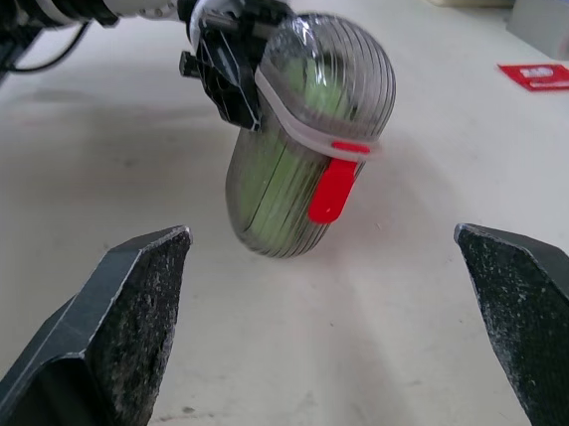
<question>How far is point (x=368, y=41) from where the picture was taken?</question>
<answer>15.9 cm</answer>
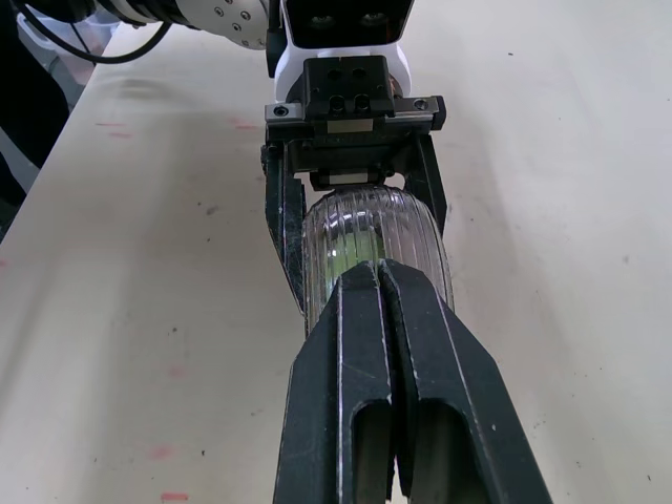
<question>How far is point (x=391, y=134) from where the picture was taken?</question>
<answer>17.1 cm</answer>
